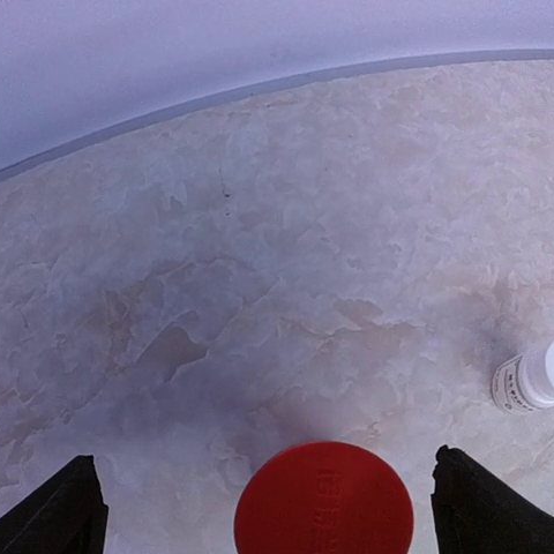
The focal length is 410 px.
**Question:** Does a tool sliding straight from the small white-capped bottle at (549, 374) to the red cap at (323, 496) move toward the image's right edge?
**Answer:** no

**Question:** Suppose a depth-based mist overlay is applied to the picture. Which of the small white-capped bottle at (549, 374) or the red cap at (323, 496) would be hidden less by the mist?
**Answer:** the red cap

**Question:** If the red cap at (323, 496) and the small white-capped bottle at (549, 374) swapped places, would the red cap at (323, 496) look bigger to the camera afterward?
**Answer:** no

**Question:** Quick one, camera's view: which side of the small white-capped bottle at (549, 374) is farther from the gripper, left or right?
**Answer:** right

